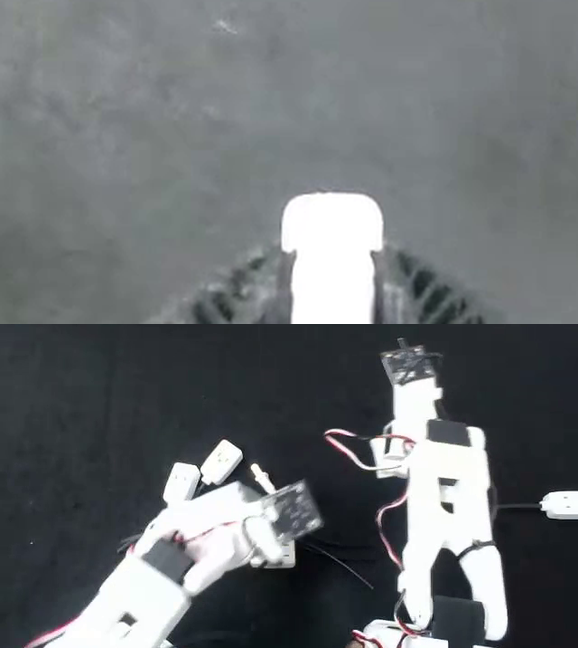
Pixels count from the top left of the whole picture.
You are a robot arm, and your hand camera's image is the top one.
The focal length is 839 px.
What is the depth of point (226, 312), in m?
0.109
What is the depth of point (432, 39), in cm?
18.3
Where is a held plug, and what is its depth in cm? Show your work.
Location: (332, 262)
Opposite edges: (291, 296), (375, 296)
Size in pixels = 375 - 291 = 84 px
Actual size ≈ 1.2 cm
Depth = focal length × actual size / size in pixels = 839 × 1.2 / 84 = 12.0 cm
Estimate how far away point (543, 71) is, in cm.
18.5
